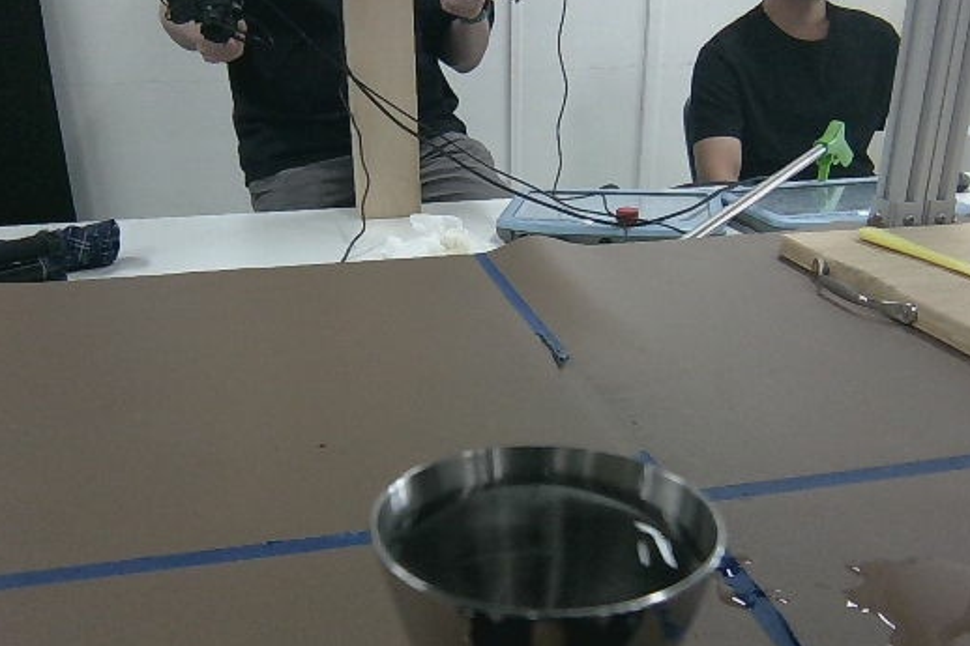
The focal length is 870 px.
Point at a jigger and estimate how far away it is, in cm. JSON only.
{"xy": [551, 570], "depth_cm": 14.1}
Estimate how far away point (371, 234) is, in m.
1.201
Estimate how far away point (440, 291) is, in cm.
64.0
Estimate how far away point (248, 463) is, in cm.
40.5
